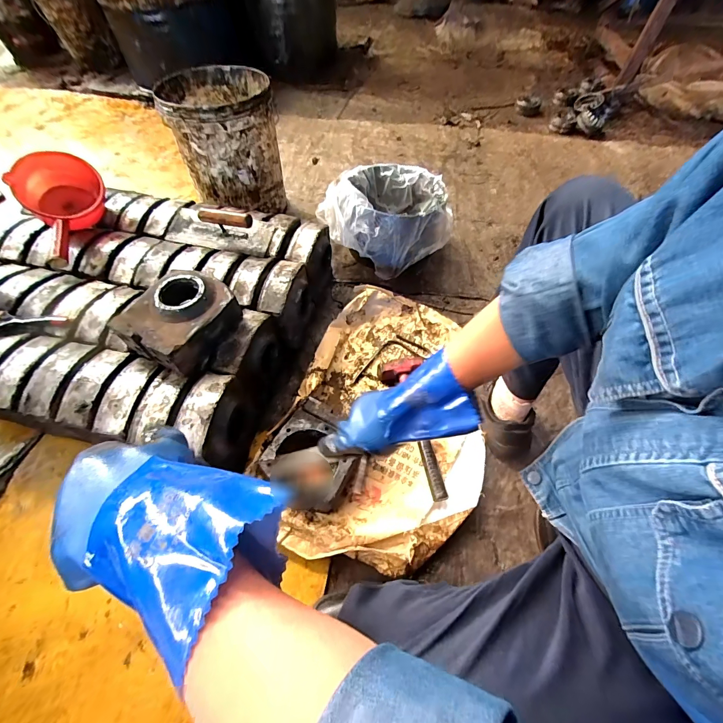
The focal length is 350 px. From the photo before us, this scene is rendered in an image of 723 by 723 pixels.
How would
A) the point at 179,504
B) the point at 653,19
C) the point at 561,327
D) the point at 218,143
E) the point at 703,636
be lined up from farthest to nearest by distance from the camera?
1. the point at 653,19
2. the point at 218,143
3. the point at 561,327
4. the point at 179,504
5. the point at 703,636

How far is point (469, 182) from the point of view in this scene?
124.3 cm

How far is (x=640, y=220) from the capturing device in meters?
0.255

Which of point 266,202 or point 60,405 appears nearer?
point 60,405

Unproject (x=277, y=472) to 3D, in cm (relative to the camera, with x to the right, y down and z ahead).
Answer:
(-14.8, 19.4, 60.6)

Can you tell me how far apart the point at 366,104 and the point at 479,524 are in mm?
1712

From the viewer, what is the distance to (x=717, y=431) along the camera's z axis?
0.194 metres

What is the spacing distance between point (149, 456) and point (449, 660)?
0.247 meters

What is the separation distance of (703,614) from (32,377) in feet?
2.939

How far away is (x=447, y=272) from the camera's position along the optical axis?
103.2 centimetres

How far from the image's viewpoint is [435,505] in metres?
0.688

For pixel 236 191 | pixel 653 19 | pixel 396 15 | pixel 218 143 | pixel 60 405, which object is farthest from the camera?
pixel 396 15

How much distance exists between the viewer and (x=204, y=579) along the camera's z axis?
7.28 inches

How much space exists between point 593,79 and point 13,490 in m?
2.322

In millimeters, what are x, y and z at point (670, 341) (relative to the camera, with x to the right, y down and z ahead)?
(191, -12, 215)

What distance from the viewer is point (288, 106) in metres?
1.520

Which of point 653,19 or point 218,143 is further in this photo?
point 653,19

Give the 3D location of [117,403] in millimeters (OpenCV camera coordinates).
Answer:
(-425, 73, 600)

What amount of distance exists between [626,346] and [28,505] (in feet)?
3.202

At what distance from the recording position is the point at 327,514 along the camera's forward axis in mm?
654

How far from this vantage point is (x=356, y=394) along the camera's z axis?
2.688 ft

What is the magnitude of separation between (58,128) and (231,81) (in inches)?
41.37
